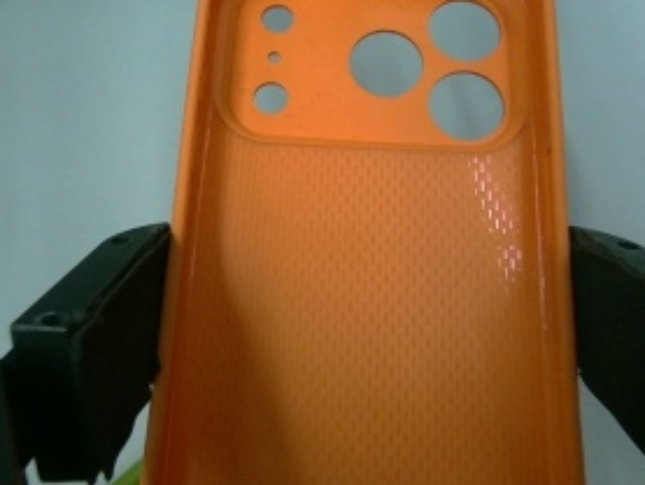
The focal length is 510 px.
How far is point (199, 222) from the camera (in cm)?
9.2
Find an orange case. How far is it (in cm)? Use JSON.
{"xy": [366, 350], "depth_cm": 8.5}
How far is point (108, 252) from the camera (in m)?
0.08
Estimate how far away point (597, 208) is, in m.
0.17
